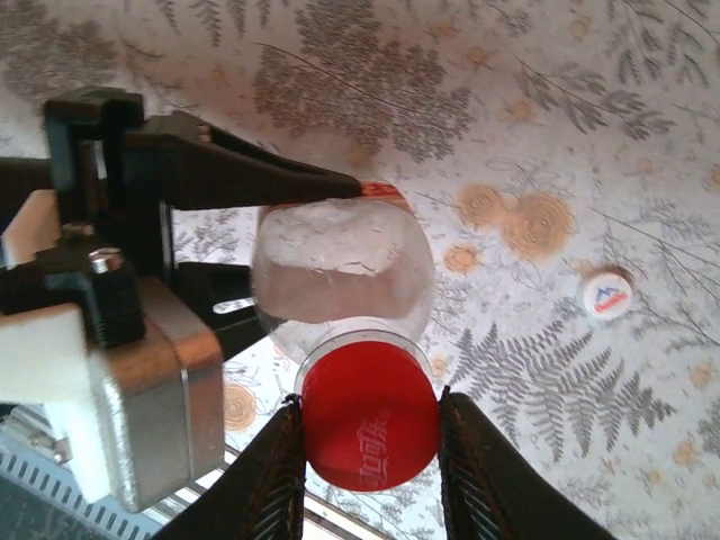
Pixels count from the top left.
1. how far is the pale whitish cap at (605, 291) from the round red plastic screw cap at (371, 411) in real life
25.3 centimeters.
2. Which is the closer of the two, the pale whitish cap at (605, 291) or the round red plastic screw cap at (371, 411)?
The round red plastic screw cap.
3. the pale whitish cap at (605, 291), width
3.2 centimeters.
4. Is the round red plastic screw cap at (371, 411)'s width under 1 centimeter?
No.
